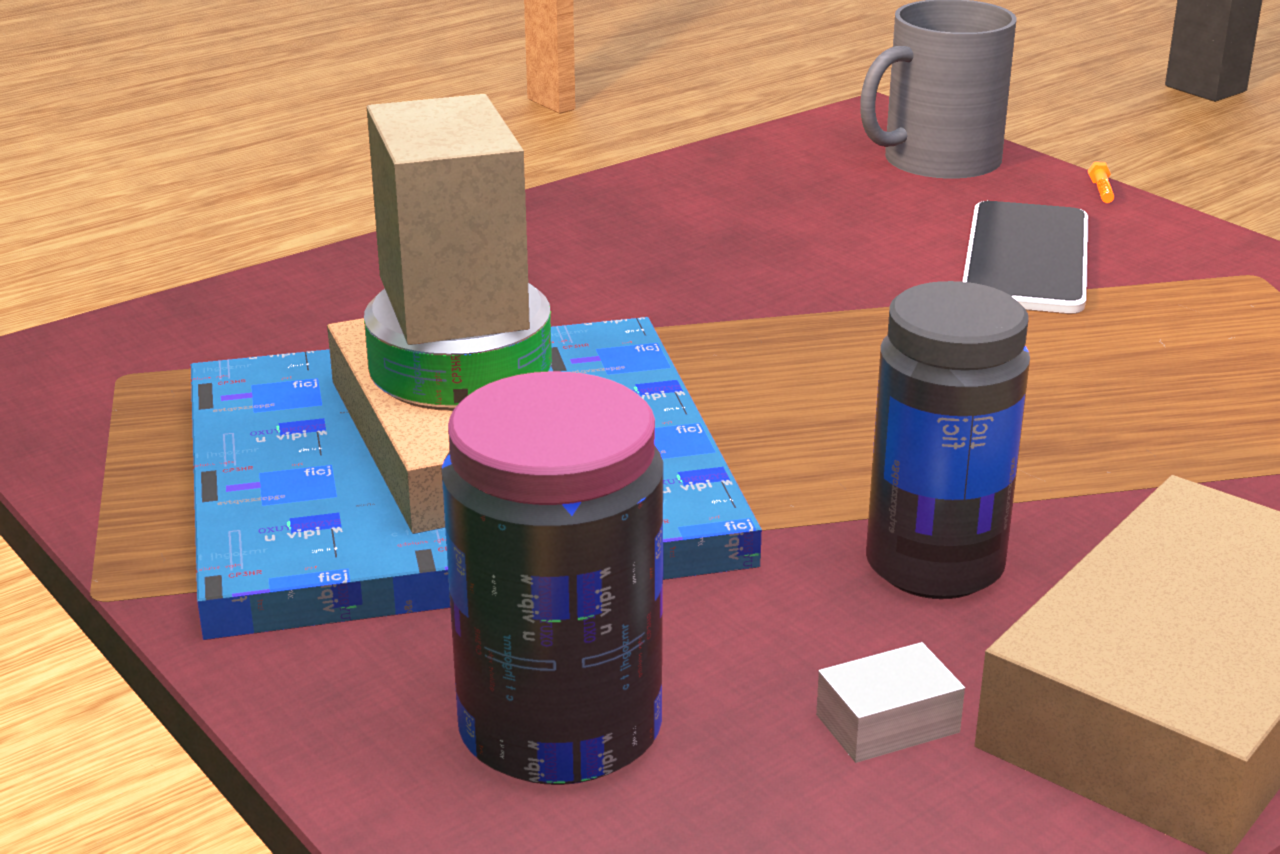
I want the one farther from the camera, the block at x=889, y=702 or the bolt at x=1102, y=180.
the bolt
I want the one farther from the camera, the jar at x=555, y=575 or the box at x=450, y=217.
the box
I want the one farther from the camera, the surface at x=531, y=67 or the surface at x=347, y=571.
the surface at x=531, y=67
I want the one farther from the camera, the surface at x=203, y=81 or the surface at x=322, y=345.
the surface at x=203, y=81
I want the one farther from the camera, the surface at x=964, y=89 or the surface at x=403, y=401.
the surface at x=964, y=89
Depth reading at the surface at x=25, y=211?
approximately 110.9 inches
